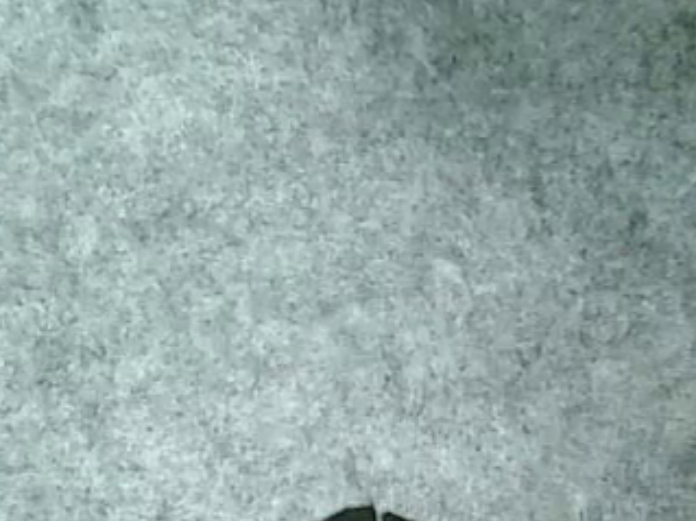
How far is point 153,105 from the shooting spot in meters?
0.18

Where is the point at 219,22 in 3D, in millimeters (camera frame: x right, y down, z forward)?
(-21, -39, 172)

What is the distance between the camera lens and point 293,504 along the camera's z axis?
20.9cm

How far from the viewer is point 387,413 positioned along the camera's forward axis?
19.4 cm

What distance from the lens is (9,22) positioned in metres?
0.17

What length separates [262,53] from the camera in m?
0.17

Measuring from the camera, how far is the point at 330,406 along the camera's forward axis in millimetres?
194

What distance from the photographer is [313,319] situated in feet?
0.63

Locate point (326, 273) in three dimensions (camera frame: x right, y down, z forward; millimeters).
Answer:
(-4, 2, 188)

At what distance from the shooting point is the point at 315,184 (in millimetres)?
181

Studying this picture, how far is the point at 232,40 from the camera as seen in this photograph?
0.566 feet
